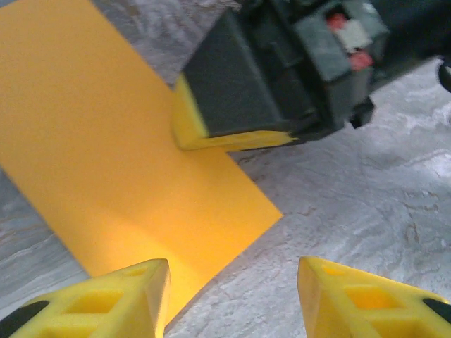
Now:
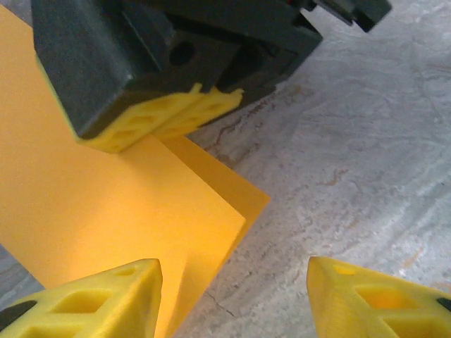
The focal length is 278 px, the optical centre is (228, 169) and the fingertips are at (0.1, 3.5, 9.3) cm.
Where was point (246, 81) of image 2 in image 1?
[306, 135]
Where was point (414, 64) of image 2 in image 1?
[359, 153]
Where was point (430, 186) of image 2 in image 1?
[360, 230]
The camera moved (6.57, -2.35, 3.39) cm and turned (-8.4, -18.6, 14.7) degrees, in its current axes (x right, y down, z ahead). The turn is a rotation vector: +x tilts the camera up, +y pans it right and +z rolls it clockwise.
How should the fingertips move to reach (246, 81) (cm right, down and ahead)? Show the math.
In image 1: (306, 135)
Lens distortion: small
Corrected for the turn = (306, 135) rotated by (8.4, 18.6, -14.7) degrees = (402, 48)
Shift in x = 402 - 246 = 156 px
Pixels from centre = 402 - 228 = 174 px
Depth = (focal length * move right - pixels from centre * move ahead) / shift = (278 * 6.57 - 174 * 3.39) / 156 = (1826.46 - 589.86) / 156 = 1236.6 / 156 = 7.9 cm
Right of the camera = (x - centre x) * depth / focal length = (246 - 228) * 7.9 / 278 = 0.5 cm
Down from the camera = (y - centre y) * depth / focal length = (81 - 169) * 7.9 / 278 = -2.5 cm
From the fingertips = (right, down, depth) - fingertips = (0.5, -2.5, 7.9) - (0.1, 3.5, 9.3) = (0.4, -6.0, -1.4) cm
Between the fingers? no
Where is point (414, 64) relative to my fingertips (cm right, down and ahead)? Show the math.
In image 1: (359, 153)
Lens distortion: small
Corrected for the turn = (359, 153) rotated by (8.4, 18.6, -14.7) degrees = (483, 46)
Shift in x = 483 - 414 = 69 px
Pixels from centre = 483 - 228 = 255 px
Depth = (focal length * move right - pixels from centre * move ahead) / shift = (278 * 6.57 - 255 * 3.39) / 69 = (1826.46 - 864.45) / 69 = 962.01 / 69 = 13.9 cm
Right of the camera: about 9.4 cm
Down from the camera: about -5.4 cm
From the fingertips = (right, down, depth) - fingertips = (9.4, -5.4, 13.9) - (0.1, 3.5, 9.3) = (9.3, -8.9, 4.6) cm
Between the fingers? no
